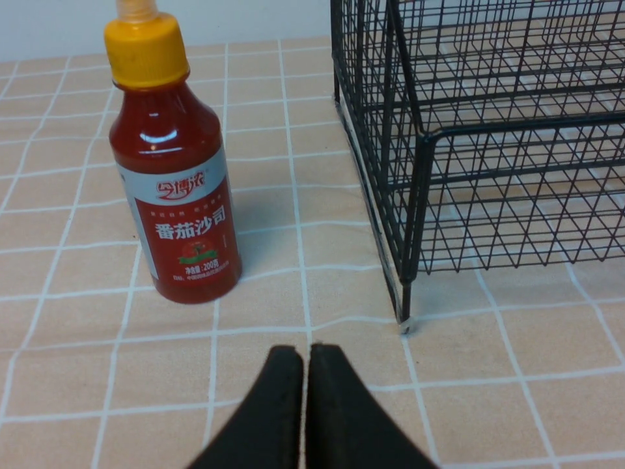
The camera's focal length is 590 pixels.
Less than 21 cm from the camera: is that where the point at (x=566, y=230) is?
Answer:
nope
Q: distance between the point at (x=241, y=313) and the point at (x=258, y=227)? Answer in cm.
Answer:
6.8
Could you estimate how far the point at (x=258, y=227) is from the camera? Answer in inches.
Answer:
13.8
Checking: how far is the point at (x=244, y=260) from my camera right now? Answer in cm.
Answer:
33.0
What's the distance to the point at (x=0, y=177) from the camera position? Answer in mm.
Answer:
402
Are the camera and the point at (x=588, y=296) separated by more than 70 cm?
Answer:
nope
